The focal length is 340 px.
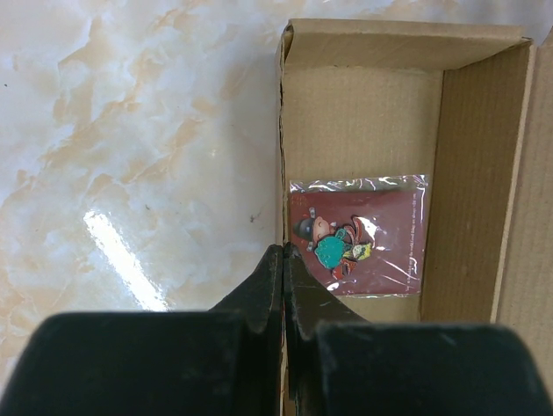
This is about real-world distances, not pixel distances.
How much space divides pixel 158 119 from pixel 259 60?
57 millimetres

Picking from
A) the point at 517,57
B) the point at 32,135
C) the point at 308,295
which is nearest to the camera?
the point at 308,295

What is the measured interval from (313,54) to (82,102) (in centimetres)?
11.1

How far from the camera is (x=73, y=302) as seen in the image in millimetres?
183

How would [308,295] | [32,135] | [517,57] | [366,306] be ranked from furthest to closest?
1. [366,306]
2. [32,135]
3. [517,57]
4. [308,295]

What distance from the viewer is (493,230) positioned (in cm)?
14.4

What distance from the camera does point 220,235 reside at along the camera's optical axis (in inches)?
7.26

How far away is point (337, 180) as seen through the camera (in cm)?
18.1

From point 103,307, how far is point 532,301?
0.208 meters

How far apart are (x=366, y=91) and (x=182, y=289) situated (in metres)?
0.143

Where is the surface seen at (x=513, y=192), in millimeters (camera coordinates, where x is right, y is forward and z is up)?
(96, 137, 6)

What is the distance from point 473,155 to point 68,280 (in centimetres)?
21.1

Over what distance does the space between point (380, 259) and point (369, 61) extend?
9.9 centimetres

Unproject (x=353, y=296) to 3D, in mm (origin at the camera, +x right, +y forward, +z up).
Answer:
(43, 191, -50)

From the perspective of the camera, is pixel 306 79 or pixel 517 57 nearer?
pixel 517 57

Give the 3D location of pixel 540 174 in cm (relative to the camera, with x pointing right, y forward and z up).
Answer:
(10.6, 13.4, 1.3)

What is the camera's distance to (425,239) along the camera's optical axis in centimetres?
18.4

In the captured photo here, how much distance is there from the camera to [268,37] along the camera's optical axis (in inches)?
6.55

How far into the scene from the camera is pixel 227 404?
32mm

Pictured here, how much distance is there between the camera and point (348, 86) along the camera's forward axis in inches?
6.78

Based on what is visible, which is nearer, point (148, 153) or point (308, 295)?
point (308, 295)

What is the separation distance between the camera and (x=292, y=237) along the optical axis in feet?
0.584

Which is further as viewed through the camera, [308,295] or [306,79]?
[306,79]
